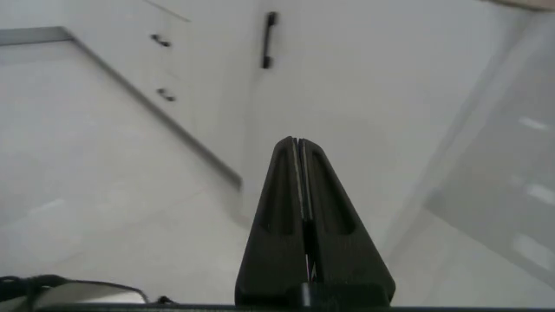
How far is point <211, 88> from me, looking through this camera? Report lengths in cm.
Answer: 90.8
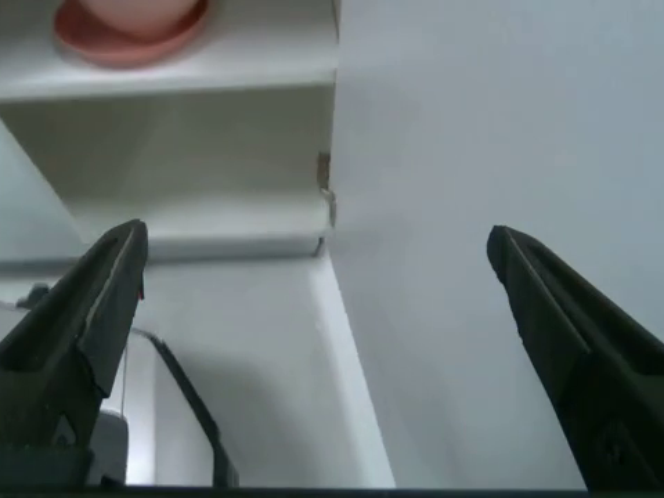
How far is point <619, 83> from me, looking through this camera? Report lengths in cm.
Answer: 15.6
